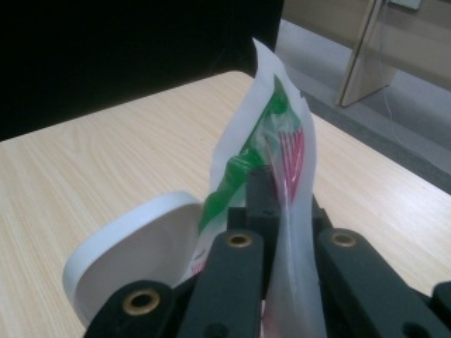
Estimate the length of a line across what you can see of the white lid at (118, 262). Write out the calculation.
Physical size: about 6.4 cm
Edge pixels: (64, 288), (196, 227)
Size in pixels = sqrt((196 - 64)^2 + (288 - 227)^2) = 145 px
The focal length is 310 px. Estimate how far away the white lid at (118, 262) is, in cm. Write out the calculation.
Depth = focal length * physical size / size in pixels = 310 * 6.4 / 145 = 13.7 cm
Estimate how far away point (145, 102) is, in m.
0.516
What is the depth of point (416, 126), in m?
1.755
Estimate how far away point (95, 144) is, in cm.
43.0
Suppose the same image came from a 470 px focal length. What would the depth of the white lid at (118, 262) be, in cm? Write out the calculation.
Depth = focal length * physical size / size in pixels = 470 * 6.4 / 145 = 20.7 cm
